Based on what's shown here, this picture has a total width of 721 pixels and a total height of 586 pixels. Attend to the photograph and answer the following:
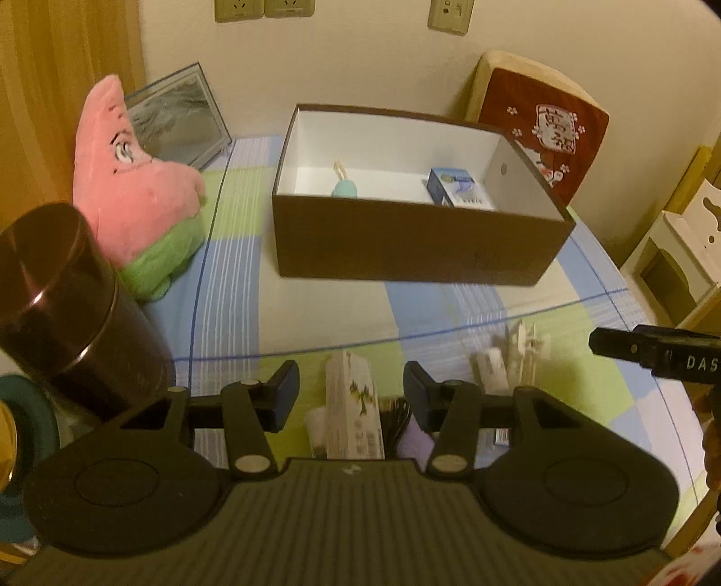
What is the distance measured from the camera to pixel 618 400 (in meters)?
0.31

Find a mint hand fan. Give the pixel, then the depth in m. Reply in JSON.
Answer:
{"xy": [345, 185], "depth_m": 0.465}

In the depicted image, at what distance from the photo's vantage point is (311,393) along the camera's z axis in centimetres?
30.5

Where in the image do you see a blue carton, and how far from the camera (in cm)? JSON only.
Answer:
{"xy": [460, 189], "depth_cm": 47.1}

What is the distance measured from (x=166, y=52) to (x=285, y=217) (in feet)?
1.45

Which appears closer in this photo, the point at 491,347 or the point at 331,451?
the point at 331,451

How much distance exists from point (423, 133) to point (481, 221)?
24.3 centimetres

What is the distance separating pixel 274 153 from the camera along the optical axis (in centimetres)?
56.0

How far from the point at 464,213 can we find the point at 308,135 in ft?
0.98

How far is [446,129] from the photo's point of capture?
1.575 feet

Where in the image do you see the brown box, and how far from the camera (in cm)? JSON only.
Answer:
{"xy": [419, 246], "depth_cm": 35.0}

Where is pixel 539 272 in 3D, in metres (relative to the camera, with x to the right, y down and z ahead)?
(0.247, -0.018, 0.395)

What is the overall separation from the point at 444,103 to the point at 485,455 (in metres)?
0.65

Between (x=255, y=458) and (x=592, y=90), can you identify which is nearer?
(x=255, y=458)

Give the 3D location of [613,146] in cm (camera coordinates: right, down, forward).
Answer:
(82.4, -44.1, 75.1)

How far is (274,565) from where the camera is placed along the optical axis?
3.6 centimetres

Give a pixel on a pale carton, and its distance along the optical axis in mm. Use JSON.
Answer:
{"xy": [354, 406], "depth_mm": 253}

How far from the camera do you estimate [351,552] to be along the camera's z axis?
40 millimetres

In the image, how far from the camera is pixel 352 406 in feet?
0.83

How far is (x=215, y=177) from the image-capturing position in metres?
0.50

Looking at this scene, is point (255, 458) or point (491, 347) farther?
point (491, 347)
